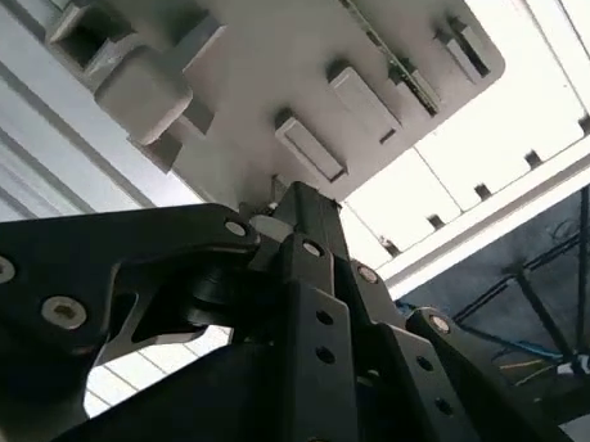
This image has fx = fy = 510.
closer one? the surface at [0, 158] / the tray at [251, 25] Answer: the tray at [251, 25]
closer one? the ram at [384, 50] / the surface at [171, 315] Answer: the surface at [171, 315]
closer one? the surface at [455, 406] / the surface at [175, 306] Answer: the surface at [455, 406]
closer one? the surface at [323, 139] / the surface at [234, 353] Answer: the surface at [234, 353]
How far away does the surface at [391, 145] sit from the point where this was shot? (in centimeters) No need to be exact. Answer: 35 cm
